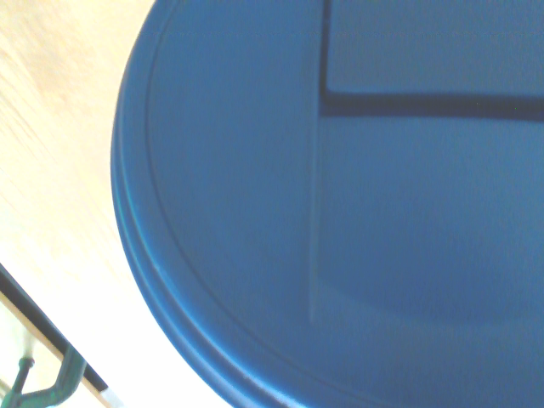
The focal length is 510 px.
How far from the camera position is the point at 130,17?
31.6 cm

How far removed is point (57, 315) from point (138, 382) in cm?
11.5

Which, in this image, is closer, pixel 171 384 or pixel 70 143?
pixel 70 143

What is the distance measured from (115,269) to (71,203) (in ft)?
0.23

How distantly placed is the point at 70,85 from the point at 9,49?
0.129 feet

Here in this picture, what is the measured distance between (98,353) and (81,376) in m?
0.08

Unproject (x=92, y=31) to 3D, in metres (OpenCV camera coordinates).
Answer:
(-0.111, -0.103, 0.318)

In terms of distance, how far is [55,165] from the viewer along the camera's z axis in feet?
1.21

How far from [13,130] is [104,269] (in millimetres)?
133

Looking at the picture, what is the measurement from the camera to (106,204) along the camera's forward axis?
0.39 m

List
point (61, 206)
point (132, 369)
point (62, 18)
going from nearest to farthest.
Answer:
1. point (62, 18)
2. point (61, 206)
3. point (132, 369)

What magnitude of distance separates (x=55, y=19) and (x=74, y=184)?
0.12m

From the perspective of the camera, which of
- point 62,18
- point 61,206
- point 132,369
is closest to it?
point 62,18

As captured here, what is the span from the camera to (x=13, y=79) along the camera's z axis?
331mm

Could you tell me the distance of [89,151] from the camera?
36.3cm

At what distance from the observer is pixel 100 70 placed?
0.33 m

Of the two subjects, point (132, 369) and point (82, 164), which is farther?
point (132, 369)

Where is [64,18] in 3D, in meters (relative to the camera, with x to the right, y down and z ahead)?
(-0.125, -0.109, 0.313)

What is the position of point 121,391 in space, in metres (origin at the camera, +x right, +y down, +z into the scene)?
(-0.151, 0.191, 0.517)

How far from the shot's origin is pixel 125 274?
1.410 ft

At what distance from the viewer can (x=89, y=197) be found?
1.261ft

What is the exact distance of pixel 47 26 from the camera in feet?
1.03

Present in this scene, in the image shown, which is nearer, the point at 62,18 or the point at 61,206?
the point at 62,18
